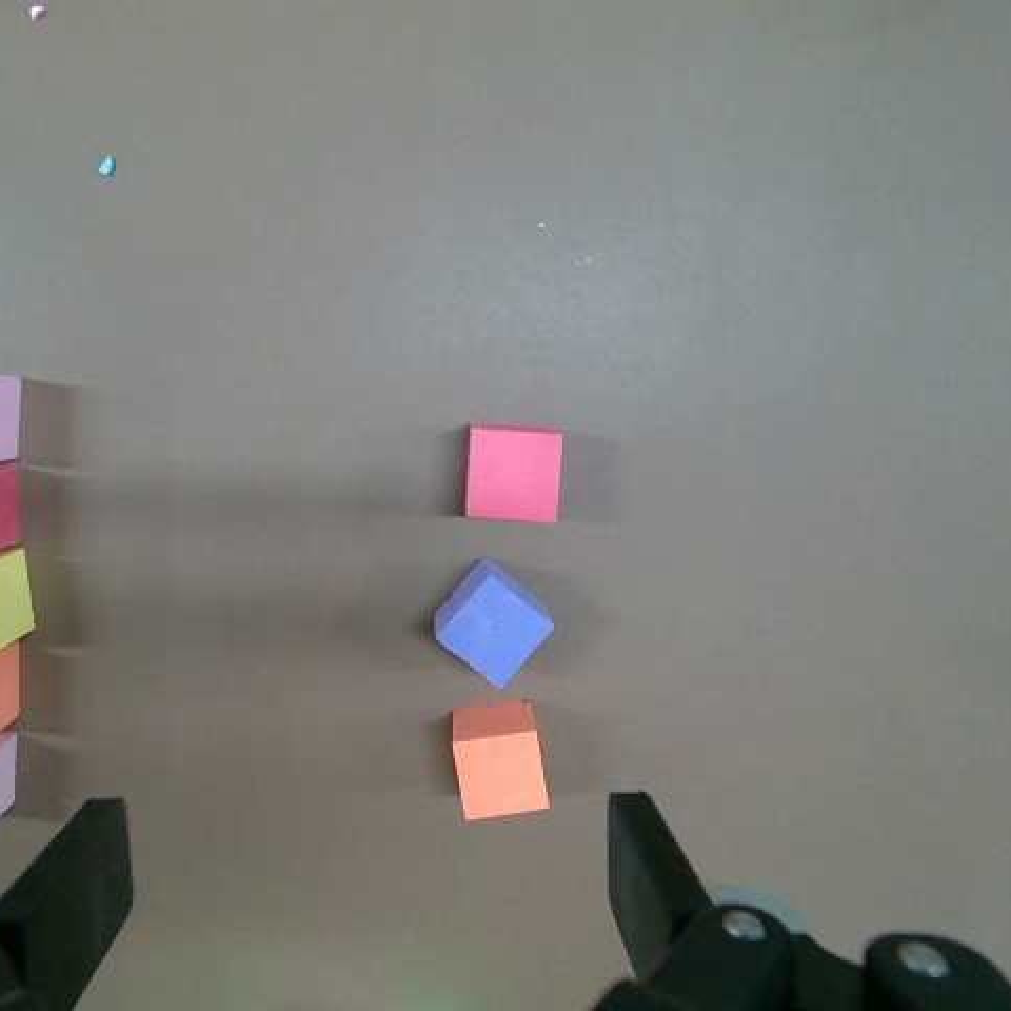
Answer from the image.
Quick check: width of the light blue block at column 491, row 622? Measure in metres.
0.068m

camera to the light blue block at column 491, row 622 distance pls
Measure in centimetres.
54.8cm

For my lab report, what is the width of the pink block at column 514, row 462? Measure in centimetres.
5.9cm

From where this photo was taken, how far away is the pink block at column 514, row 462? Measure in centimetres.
53.1cm

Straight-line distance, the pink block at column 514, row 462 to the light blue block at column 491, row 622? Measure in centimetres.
10.9cm

